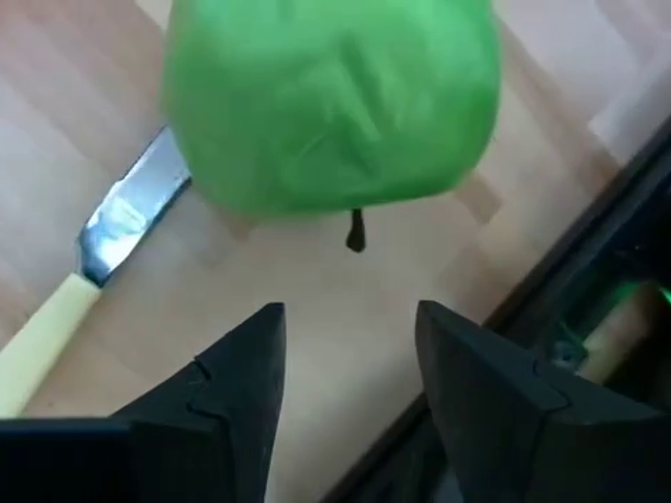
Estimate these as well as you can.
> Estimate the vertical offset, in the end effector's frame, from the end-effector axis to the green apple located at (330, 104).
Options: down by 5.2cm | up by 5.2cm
up by 5.2cm
